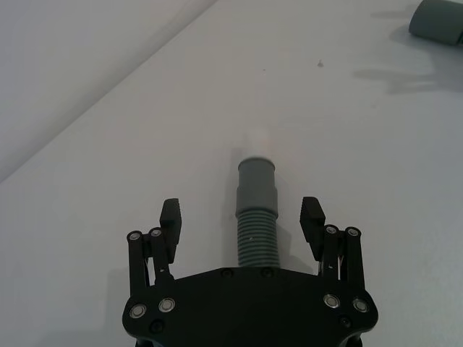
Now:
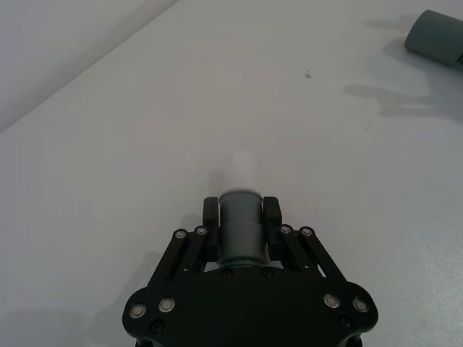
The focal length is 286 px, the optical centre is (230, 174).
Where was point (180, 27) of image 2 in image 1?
[206, 33]
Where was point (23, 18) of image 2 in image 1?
[82, 36]
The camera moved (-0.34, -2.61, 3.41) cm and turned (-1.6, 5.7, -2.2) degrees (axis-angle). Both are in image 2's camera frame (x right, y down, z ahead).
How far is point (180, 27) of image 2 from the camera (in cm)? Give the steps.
In image 1: (206, 33)
Lens distortion: small
Corrected for the turn = (206, 33) rotated by (1.6, -5.7, 2.2) degrees = (182, 20)
Parallax in y = 20 − 27 = -7 px, too small to triangulate
Depth ≈ 25.9 cm
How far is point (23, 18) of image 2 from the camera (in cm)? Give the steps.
In image 1: (82, 36)
Lens distortion: small
Corrected for the turn = (82, 36) rotated by (1.6, -5.7, 2.2) degrees = (47, 11)
Parallax in x = 47 − 23 = 24 px
Pixels from centre = 47 − 230 = -183 px
Depth = (focal length × move right − pixels from centre × move ahead) ÷ parallax = (286 × (-0.34) − (-183) × 3.41) ÷ 24 = (-97.24 − (-624.03)) ÷ 24 = 526.79 ÷ 24 = 21.9 cm
